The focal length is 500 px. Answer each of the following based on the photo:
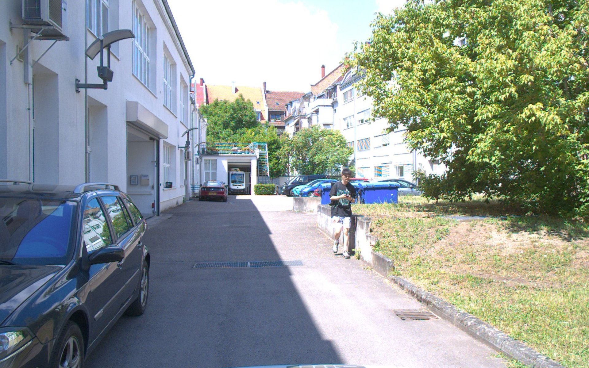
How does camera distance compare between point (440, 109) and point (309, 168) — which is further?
point (309, 168)

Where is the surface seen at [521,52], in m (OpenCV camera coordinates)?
(3.41, -1.87, 7.58)

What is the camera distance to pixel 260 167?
57345 mm

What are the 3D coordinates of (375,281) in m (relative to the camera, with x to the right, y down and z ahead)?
(1.23, 1.53, 7.93)

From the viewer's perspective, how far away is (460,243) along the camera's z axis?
8.45 meters

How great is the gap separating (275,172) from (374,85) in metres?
51.1

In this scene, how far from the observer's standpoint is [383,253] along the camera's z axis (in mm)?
8715

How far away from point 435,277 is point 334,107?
59.5 metres

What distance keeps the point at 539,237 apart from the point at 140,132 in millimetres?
13247

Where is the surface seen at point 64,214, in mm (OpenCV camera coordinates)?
(-2160, 294, 4561)

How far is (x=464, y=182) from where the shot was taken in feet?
40.2

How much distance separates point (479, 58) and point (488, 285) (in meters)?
4.03

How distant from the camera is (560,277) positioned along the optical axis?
6.52 metres

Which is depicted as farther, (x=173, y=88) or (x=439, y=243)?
(x=173, y=88)

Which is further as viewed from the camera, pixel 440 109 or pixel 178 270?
pixel 440 109

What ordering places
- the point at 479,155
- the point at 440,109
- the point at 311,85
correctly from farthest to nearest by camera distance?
1. the point at 311,85
2. the point at 440,109
3. the point at 479,155

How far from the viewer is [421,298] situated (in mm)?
6650

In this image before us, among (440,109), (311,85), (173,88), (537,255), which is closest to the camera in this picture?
(537,255)

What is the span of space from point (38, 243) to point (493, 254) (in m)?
6.31

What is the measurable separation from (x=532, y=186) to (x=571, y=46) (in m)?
2.44

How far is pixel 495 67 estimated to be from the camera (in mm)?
7499

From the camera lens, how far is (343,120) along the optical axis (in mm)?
63584

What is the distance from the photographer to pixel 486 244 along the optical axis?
322 inches
